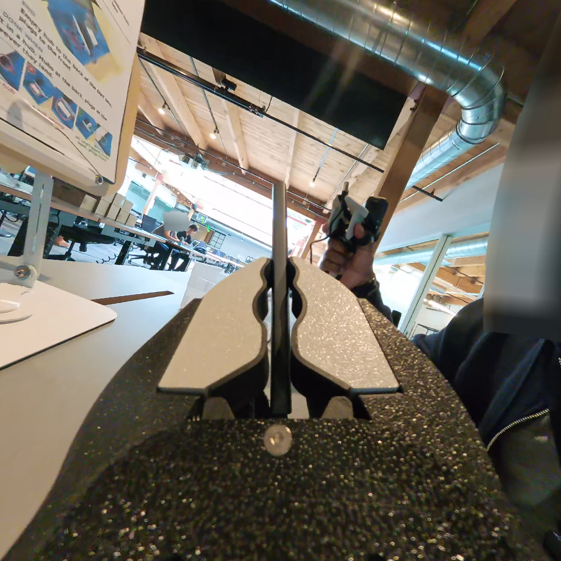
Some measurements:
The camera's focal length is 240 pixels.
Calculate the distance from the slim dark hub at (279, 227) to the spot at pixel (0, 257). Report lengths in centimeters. 46.3
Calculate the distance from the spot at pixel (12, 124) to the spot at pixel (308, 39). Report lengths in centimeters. 266.8
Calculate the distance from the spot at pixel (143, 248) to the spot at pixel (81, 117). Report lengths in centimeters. 451.4
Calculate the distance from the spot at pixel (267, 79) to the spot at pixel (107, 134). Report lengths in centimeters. 236.3
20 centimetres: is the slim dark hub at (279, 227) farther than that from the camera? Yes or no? no
